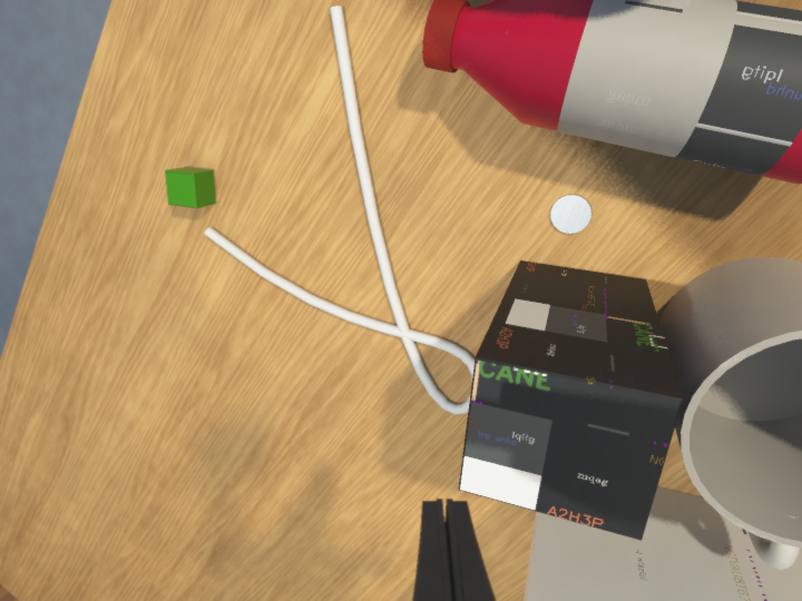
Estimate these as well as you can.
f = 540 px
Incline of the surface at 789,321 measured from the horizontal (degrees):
90
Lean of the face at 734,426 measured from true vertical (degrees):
0
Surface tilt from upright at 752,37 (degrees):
58
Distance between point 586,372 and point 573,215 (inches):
5
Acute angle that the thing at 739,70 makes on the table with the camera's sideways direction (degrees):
11
